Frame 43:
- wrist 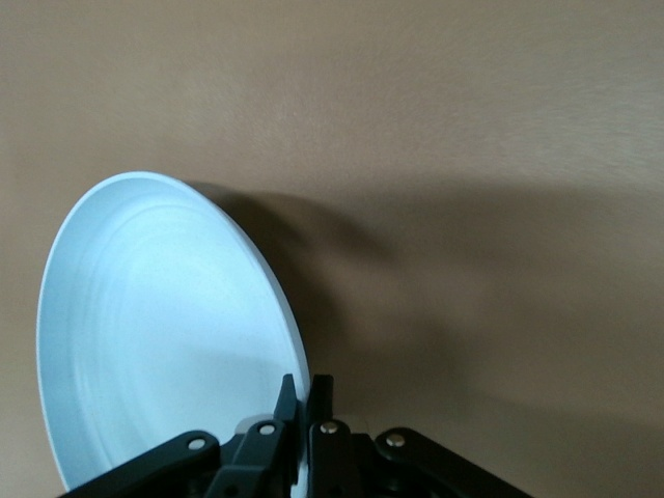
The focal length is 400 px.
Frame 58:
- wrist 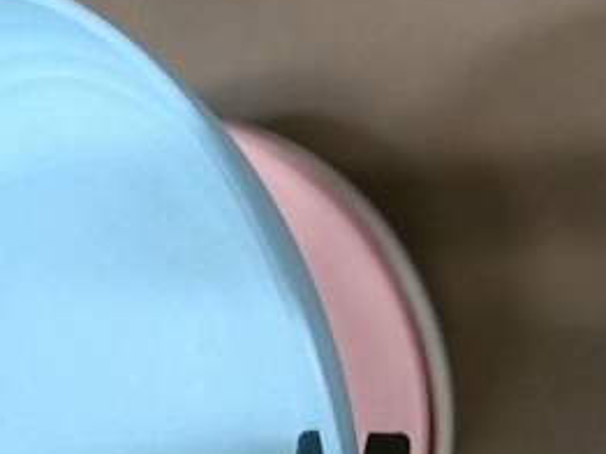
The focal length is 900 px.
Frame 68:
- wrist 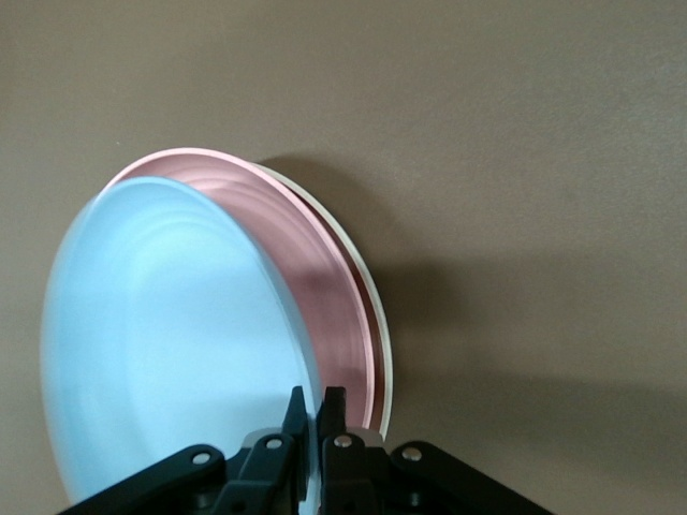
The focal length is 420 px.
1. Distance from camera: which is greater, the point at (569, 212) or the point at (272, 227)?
The point at (272, 227)
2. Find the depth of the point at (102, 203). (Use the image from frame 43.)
7.4 inches
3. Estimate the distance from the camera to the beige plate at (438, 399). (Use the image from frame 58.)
11.4 inches
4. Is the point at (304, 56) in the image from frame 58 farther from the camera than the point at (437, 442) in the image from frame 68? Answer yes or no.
Yes
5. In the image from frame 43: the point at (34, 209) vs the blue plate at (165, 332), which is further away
The point at (34, 209)
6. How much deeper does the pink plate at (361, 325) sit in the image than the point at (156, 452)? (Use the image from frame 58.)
3.3 inches
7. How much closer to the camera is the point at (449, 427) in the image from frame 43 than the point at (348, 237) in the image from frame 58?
4.5 inches
